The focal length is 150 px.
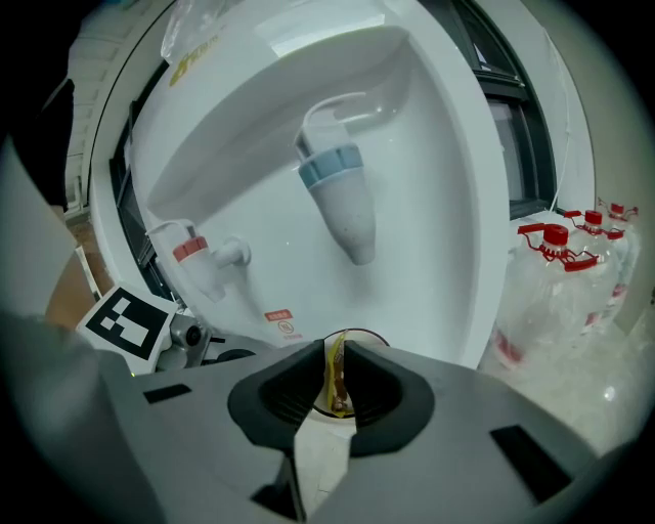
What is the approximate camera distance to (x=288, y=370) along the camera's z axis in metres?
0.066

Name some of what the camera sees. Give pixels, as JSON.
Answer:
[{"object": "red-collared tap", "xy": [197, 255]}, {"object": "blue-collared tap", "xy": [340, 195]}, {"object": "yellow sachet", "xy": [335, 382]}]

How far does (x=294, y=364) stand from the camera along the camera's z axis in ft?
0.235
